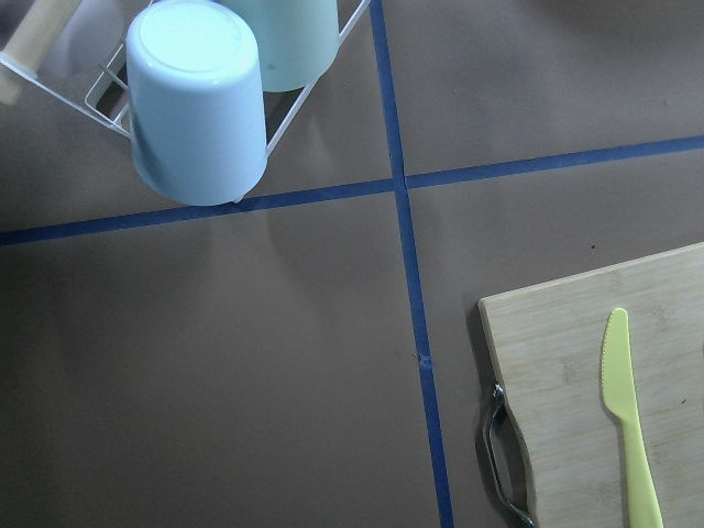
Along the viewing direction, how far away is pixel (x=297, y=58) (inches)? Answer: Pixel (x=297, y=58) sits about 10.8 in away.
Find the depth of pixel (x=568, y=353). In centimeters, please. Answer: It's 36.7 cm away.
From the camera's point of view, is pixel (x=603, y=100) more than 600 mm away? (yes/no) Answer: no
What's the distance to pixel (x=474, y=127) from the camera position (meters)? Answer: Somewhere near 0.380 m.
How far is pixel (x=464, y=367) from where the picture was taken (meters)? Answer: 0.379 m from the camera.
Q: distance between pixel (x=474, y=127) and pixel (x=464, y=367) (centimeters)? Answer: I'd say 17.9 cm.
